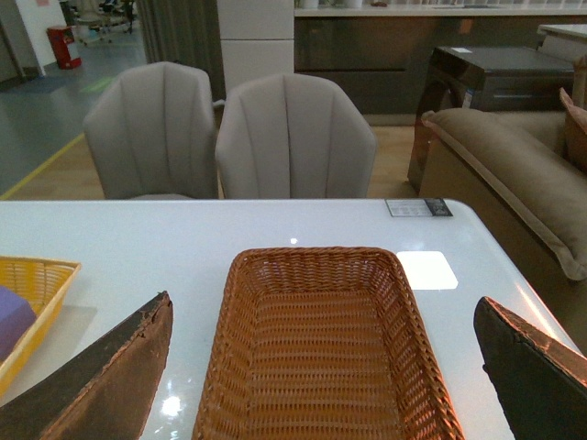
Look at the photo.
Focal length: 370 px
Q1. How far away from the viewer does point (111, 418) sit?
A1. About 7.2 cm.

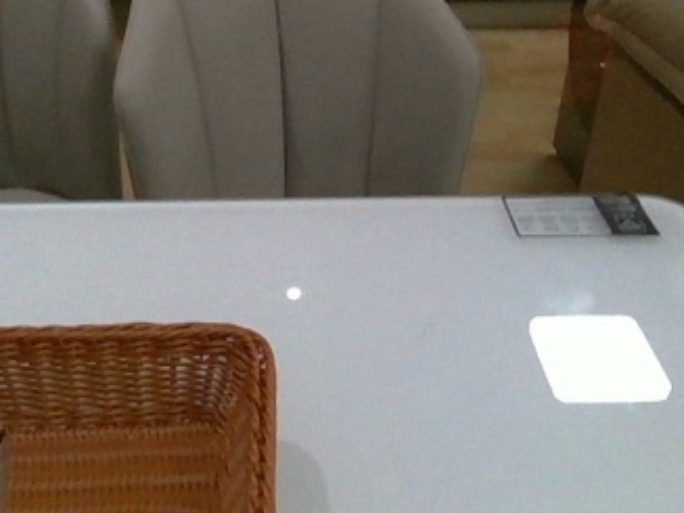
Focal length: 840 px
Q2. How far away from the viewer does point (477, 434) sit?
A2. About 57.6 cm.

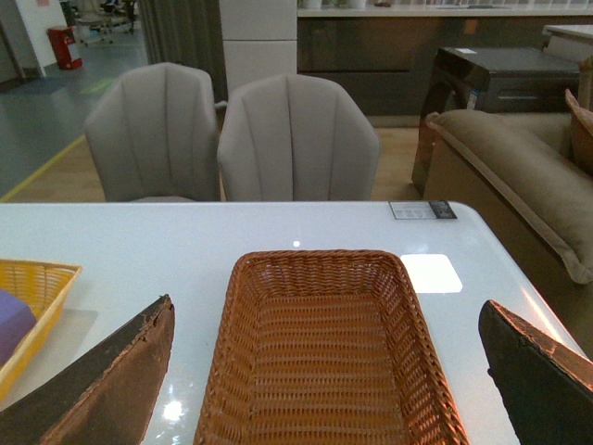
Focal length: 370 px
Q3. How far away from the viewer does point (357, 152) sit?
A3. About 102.2 cm.

